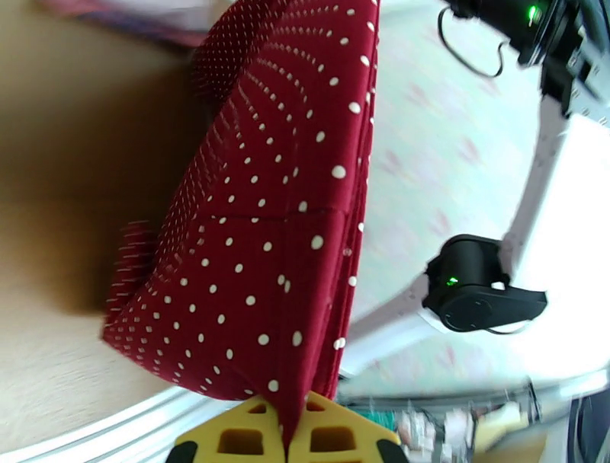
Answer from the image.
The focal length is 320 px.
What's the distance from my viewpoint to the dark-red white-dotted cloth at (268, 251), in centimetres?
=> It's 9.4 cm away.
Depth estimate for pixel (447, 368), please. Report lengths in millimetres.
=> Roughly 688 mm.
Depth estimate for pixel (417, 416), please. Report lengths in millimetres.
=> It's roughly 678 mm from the lens.
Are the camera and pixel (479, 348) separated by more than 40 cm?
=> Yep
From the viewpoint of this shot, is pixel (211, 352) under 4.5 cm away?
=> Nope
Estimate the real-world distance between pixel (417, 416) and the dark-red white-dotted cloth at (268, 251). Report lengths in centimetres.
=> approx 80.5 cm
